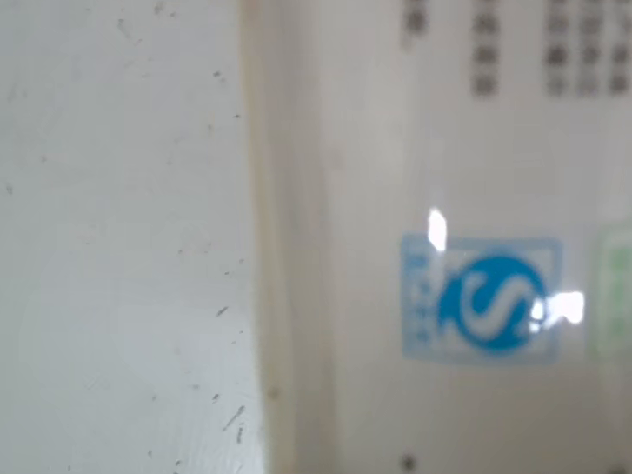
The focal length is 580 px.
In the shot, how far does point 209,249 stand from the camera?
307mm

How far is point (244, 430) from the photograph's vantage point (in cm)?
31.2

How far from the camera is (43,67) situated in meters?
0.310

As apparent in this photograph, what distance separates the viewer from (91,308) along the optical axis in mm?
316

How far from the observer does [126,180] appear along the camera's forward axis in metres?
0.309

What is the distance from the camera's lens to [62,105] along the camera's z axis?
0.310 meters

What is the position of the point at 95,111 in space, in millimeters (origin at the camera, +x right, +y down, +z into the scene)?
(-98, -57, 309)

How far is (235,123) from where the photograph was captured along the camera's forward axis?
0.300m

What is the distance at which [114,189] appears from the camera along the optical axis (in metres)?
0.310

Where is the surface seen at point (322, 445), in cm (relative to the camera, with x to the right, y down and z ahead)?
(0.2, 2.0, 6.5)

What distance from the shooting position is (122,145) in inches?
12.13

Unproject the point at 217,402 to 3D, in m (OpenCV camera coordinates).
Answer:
(-0.041, 0.071, 0.312)
